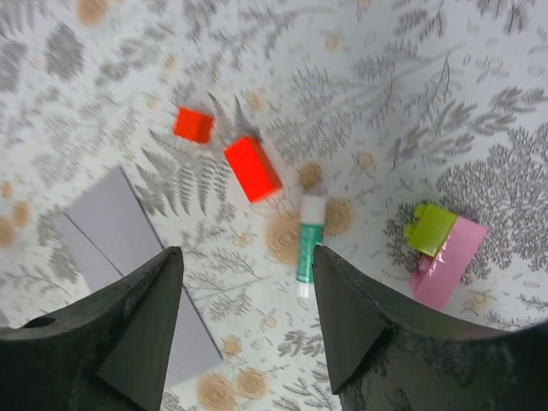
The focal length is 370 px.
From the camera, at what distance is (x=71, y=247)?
396 millimetres

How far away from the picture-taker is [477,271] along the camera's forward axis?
0.906 ft

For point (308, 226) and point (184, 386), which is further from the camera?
point (184, 386)

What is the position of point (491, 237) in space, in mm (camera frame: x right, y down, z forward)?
(153, 23, 272)

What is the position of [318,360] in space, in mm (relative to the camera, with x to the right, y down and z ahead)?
(37, 132, 316)

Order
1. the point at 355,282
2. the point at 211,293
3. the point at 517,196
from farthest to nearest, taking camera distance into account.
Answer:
1. the point at 211,293
2. the point at 517,196
3. the point at 355,282

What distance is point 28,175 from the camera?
0.41m

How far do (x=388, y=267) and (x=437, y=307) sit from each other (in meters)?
0.05

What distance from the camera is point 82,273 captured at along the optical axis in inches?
15.44

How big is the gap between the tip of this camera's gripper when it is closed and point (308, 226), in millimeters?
150

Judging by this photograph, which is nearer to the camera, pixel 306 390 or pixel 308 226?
pixel 308 226

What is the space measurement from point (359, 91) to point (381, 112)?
0.02 metres

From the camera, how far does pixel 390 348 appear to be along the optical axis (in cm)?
6.9

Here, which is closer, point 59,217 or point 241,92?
point 241,92

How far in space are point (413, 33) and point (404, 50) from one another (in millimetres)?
13

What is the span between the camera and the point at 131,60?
36.0cm

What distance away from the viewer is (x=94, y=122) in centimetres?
37.8

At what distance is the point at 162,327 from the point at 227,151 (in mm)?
208

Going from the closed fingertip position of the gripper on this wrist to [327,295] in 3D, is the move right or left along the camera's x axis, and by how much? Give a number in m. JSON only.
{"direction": "right", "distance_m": 0.029}

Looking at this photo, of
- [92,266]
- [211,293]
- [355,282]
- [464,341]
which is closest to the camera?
[464,341]

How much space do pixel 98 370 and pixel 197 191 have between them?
0.28 metres

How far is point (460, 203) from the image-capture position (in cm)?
27.7

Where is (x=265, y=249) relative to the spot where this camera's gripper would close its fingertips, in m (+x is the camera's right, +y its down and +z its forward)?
(0.003, 0.019, 0.177)

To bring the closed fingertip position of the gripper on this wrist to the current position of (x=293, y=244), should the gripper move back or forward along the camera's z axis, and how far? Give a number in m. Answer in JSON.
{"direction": "forward", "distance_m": 0.169}

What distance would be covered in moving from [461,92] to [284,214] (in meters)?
0.16

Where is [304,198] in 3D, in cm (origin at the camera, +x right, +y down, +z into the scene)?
(2.3, -0.6, 29.9)

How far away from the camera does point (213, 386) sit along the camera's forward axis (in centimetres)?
35.0
